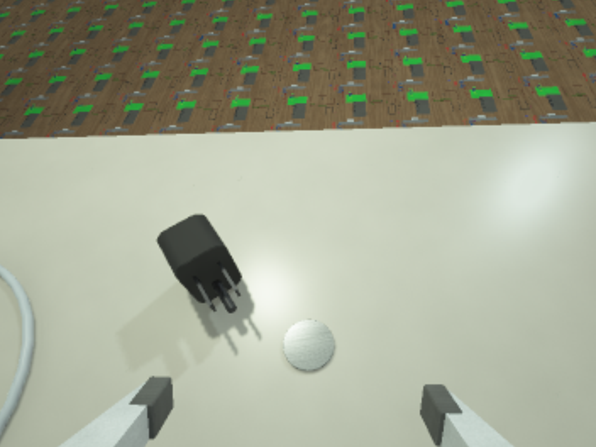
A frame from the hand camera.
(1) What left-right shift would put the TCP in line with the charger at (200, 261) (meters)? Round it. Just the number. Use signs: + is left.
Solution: 0.04
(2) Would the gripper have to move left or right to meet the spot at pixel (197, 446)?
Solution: left
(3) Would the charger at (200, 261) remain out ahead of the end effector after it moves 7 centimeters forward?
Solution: no
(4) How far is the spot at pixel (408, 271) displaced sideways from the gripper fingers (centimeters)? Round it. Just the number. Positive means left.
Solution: -6
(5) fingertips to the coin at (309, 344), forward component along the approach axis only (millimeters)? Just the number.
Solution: 39
